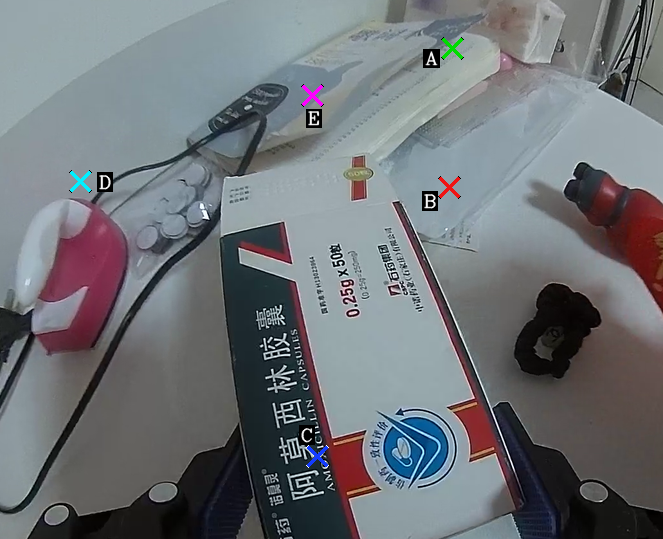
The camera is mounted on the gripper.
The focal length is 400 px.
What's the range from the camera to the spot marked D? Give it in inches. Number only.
8.8
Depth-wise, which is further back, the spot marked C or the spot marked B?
spot marked B
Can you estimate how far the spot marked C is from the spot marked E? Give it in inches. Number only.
8.9
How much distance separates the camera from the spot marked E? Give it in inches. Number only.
9.6
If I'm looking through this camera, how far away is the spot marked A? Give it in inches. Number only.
9.8
